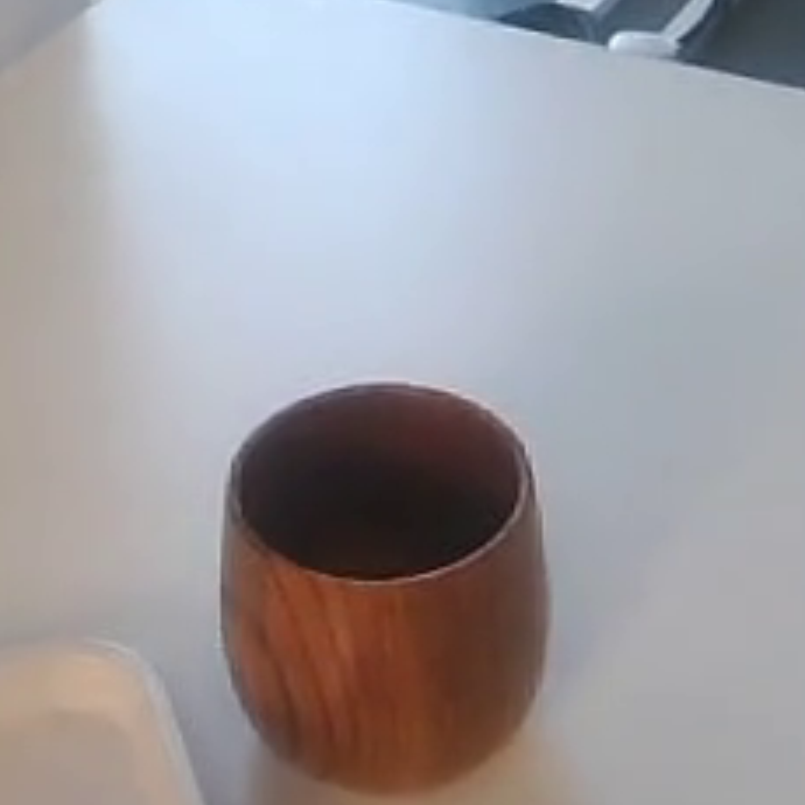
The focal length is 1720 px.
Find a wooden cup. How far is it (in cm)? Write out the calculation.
Location: (386, 540)
Opposite edges: (385, 386), (385, 789)
Size in pixels = 789 - 386 = 403 px
Real size ≈ 9.2 cm
Distance from the camera = focal length × real size / size in pixels = 1720 × 9.2 / 403 = 39.3 cm
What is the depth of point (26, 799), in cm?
41.2
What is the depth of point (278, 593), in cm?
36.3
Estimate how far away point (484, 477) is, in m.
0.390
